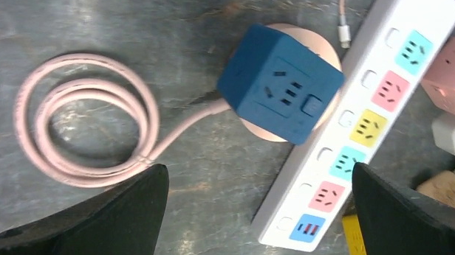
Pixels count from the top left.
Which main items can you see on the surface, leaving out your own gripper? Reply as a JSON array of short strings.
["blue cube-shaped socket block", "pink cable", "white power strip", "white cable end"]
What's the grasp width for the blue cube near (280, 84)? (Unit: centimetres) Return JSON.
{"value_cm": 7.5}
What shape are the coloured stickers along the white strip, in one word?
Square
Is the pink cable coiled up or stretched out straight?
Most of the pink cable is coiled in loops.
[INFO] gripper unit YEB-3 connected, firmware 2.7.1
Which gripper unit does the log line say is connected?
Unit YEB-3
